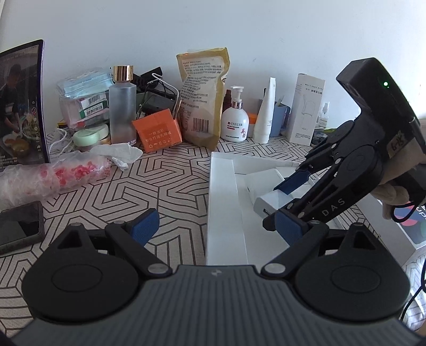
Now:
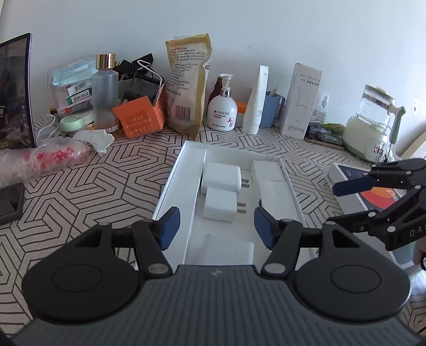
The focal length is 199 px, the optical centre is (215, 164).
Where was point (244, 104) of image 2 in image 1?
[254, 115]
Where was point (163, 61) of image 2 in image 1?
[174, 74]
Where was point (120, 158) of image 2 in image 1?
[144, 172]
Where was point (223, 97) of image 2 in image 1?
[235, 108]
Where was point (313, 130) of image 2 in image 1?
[317, 136]
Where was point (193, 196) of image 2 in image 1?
[234, 204]
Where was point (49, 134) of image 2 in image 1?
[61, 149]
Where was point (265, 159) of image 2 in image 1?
[286, 165]
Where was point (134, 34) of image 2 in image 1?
[142, 47]
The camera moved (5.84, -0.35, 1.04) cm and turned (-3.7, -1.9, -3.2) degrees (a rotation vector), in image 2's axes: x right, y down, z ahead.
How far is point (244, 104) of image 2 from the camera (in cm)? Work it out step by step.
Match in image 1: (254, 115)
Lens distortion: small
With the camera's turn undone = (254, 115) rotated by (3.7, 1.9, 3.2) degrees = (265, 103)
Parallax in x = 265 − 244 = 21 px
Pixels from centre = 265 − 215 = 50 px
Depth = (focal length × move right − pixels from centre × move ahead) ÷ parallax = (199 × 5.84 − 50 × 1.04) ÷ 21 = (1162.16 − 52) ÷ 21 = 1110.16 ÷ 21 = 52.9 cm
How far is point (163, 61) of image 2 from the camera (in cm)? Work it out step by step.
Match in image 1: (174, 74)
Lens distortion: too large to triangulate
Depth ≈ 50.8 cm
